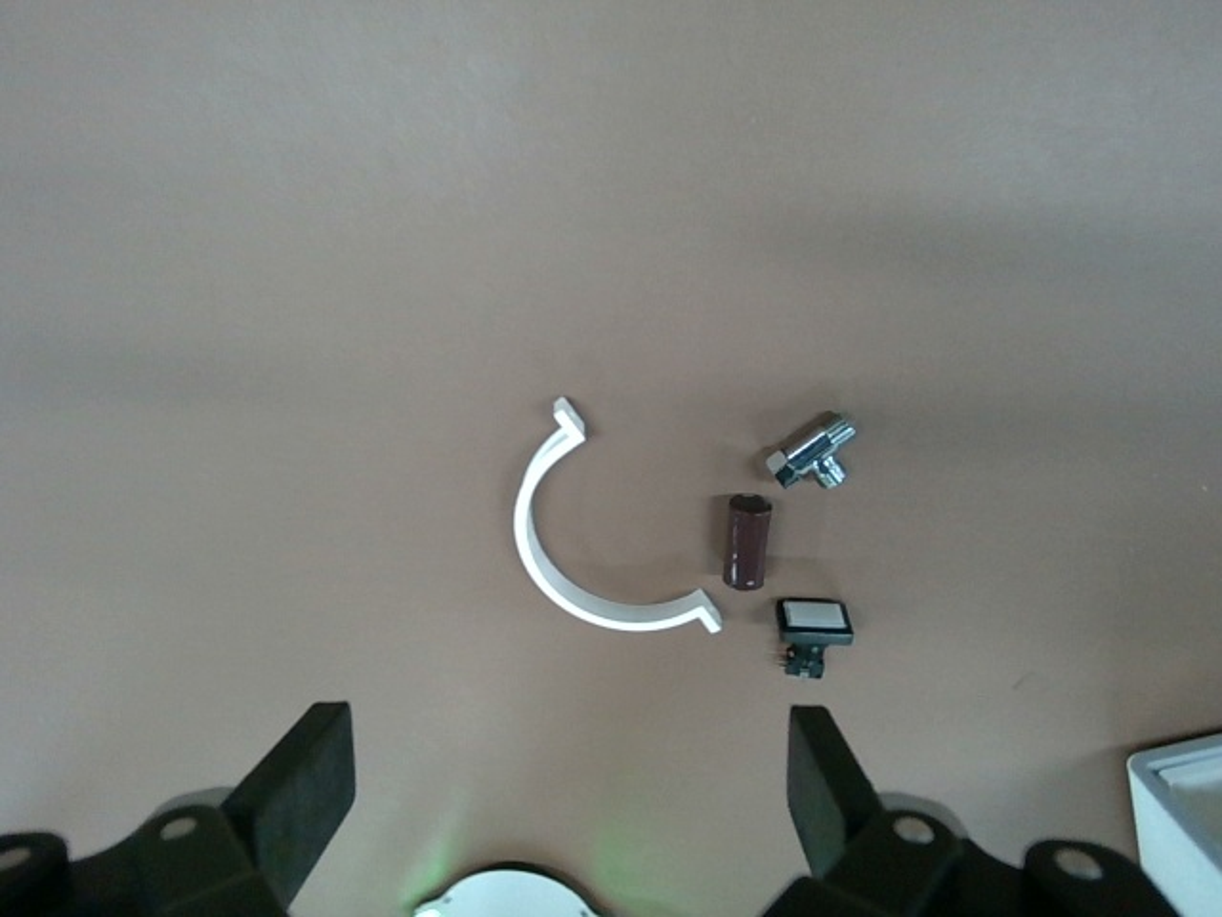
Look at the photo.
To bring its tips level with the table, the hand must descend 13.4 in.
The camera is 18.4 in above the table.
